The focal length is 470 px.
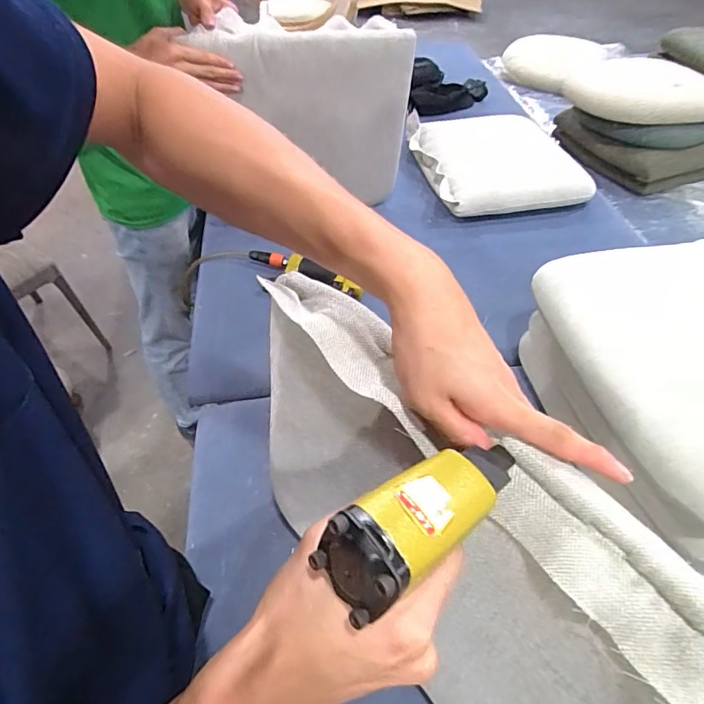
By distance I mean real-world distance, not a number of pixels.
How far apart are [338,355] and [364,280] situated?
0.068m

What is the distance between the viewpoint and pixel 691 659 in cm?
23.3

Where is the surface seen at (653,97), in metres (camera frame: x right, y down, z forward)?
(0.888, -0.751, 1.346)

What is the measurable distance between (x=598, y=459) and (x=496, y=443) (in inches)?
2.39

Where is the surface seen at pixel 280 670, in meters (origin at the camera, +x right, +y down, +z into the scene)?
(-0.035, 0.156, 0.232)

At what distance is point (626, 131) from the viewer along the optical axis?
1370mm

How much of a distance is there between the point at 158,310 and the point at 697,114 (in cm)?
159.4

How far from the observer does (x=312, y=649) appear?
231 mm

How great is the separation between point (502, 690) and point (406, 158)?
1.287 meters

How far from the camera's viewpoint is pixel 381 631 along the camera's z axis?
227 millimetres

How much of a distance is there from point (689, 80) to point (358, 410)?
1.607 m

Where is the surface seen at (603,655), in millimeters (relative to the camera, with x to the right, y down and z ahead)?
(144, 173, 263)

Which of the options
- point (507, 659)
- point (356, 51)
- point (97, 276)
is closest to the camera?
point (507, 659)

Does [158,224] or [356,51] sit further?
[158,224]

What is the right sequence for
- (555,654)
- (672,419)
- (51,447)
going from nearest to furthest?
(51,447), (555,654), (672,419)

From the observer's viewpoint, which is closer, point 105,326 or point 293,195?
point 293,195

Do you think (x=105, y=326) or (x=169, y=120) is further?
(x=105, y=326)

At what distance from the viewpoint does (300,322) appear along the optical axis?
35.2 cm

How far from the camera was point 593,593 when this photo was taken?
0.840 feet

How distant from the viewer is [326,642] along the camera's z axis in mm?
230

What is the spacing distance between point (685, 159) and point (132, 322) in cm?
211.3

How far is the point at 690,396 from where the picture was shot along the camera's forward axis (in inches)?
21.48

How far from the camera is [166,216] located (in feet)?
3.309
